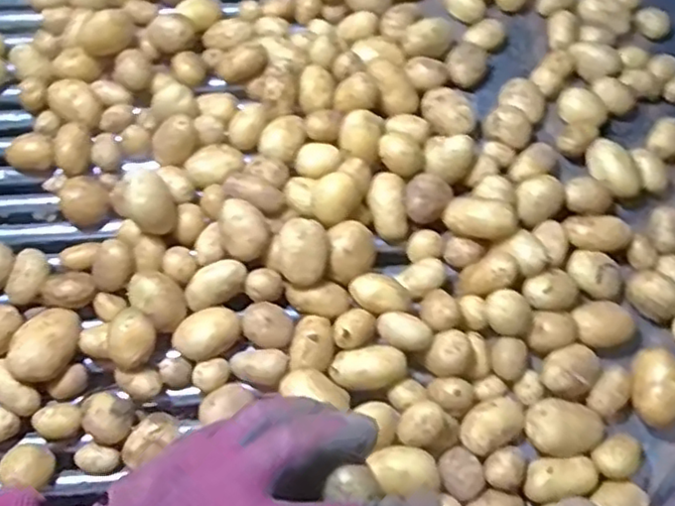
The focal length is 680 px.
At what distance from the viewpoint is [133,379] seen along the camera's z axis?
0.520 m

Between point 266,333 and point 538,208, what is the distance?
26.2 centimetres

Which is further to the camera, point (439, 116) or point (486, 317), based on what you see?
point (439, 116)

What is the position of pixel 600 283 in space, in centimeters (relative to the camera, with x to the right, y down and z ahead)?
(22.2, 2.6, 58.6)

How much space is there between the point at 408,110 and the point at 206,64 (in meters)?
0.200

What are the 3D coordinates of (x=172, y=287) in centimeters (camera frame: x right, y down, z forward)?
(-13.5, 2.8, 54.7)

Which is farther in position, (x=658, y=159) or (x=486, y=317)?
(x=658, y=159)

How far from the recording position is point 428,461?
0.517m

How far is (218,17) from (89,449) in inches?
17.02

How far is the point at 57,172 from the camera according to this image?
1.998ft

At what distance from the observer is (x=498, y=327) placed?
21.61 inches

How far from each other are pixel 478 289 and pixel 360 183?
0.135 m

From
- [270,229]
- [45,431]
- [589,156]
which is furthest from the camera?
[589,156]

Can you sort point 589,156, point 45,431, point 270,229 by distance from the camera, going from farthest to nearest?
point 589,156 → point 270,229 → point 45,431

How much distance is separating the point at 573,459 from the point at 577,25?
1.440 feet

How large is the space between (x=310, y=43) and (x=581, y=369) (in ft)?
1.253

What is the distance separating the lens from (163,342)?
1.778ft

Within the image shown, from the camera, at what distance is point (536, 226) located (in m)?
0.609

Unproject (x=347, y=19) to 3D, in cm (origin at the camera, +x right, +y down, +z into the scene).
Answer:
(1.0, -23.7, 68.7)

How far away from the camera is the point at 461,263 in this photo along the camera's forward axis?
0.591m

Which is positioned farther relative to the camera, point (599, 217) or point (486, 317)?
point (599, 217)

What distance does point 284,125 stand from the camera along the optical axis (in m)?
0.626

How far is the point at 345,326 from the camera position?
1.784 feet
